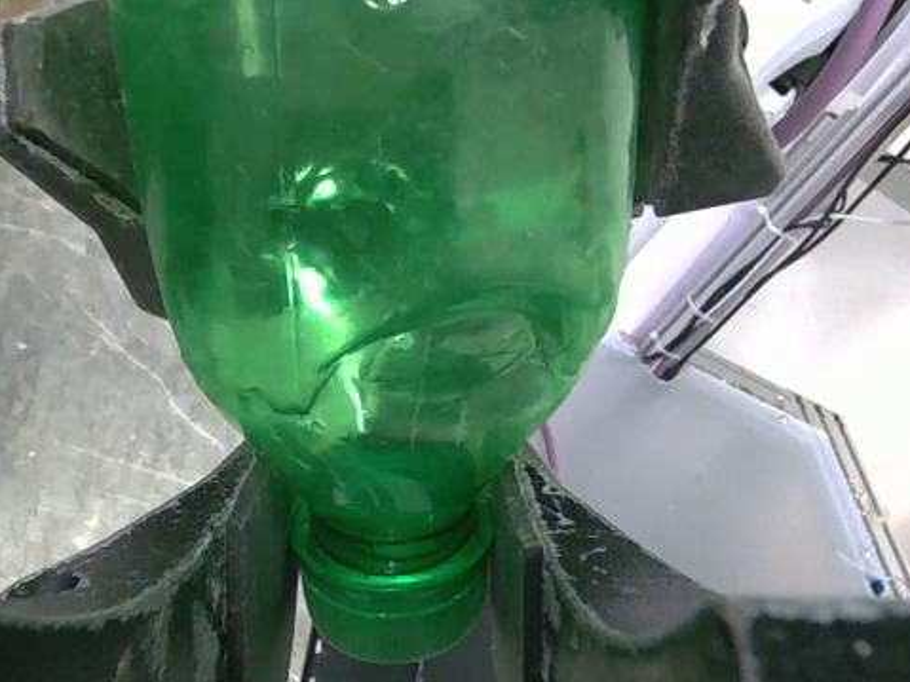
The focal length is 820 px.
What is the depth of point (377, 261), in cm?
9.1
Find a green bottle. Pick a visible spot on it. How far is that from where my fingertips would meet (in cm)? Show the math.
Where the fingertips would meet: at (401, 434), depth ≈ 14.9 cm
Green bottle: at (379, 27), depth ≈ 8.2 cm
Ahead = object depth - fingertip depth = 8.2 - 14.9 = -6.7 cm
Right of the fingertips ≈ 0.0 cm
Down from the fingertips ≈ -4.8 cm
Straight-line distance = √(ahead² + right² + down²) = √((-6.7)² + 0.0² + (-4.8)²) = 8.2 cm
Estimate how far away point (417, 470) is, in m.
0.103
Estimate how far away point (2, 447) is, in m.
0.440
